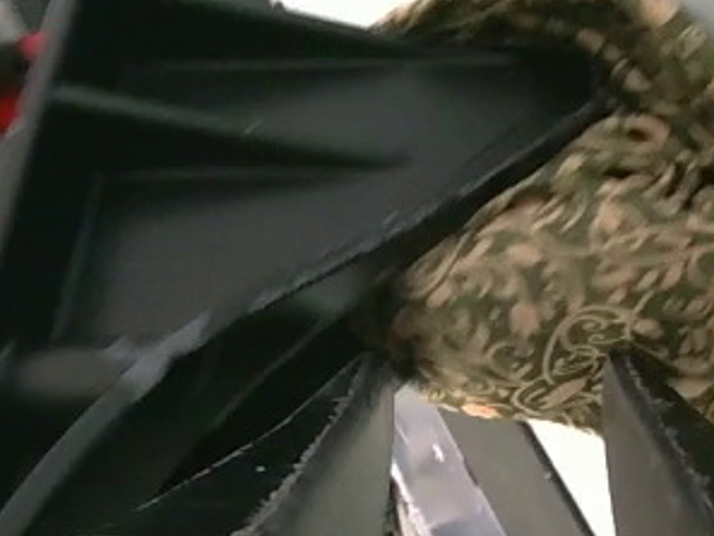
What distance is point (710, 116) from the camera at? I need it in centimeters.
12.7cm
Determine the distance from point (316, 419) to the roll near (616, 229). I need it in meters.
0.051m
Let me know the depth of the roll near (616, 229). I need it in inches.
5.1in
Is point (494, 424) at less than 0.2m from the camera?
no
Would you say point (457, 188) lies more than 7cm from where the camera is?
yes
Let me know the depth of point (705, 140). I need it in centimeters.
13.1cm
